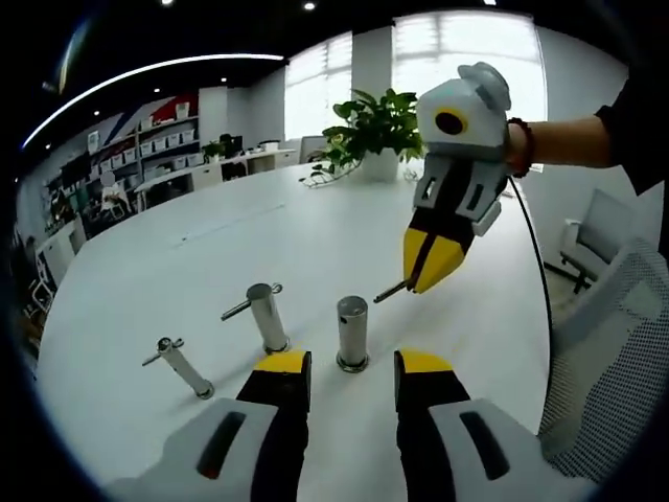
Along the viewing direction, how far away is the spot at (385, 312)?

I'd estimate 22 centimeters.

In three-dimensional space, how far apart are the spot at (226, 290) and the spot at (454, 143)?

It comes to 28 centimeters.

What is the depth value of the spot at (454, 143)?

15 centimeters, roughly.

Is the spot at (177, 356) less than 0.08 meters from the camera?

no

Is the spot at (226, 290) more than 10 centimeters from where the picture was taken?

yes

